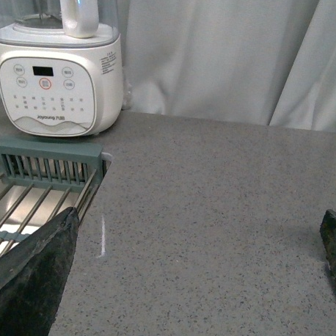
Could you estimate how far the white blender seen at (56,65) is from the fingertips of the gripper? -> approx 421 mm
